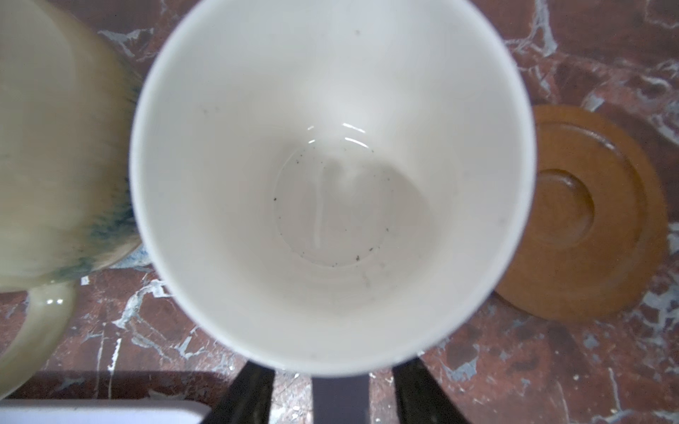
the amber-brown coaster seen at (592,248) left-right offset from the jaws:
Right 14.1 centimeters.
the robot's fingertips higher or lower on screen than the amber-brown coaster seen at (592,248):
Lower.
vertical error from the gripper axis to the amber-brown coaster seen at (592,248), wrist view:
Up 1.5 centimeters.
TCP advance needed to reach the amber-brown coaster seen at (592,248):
4.3 centimeters.
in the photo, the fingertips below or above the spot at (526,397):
Above.
